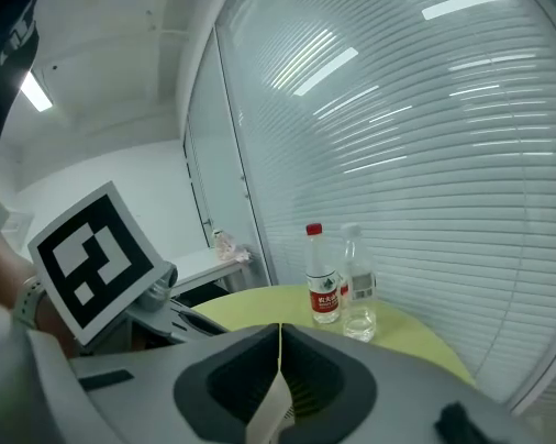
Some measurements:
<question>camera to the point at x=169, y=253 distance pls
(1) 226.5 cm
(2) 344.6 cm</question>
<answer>(1)</answer>
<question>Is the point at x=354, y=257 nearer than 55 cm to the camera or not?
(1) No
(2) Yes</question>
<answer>(2)</answer>
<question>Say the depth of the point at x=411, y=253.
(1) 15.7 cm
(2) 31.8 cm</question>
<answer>(2)</answer>
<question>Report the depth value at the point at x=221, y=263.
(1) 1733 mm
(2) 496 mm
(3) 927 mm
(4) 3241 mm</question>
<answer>(3)</answer>
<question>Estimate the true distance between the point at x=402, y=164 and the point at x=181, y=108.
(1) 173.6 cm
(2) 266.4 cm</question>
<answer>(2)</answer>
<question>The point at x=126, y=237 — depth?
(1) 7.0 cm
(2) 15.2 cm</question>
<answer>(1)</answer>
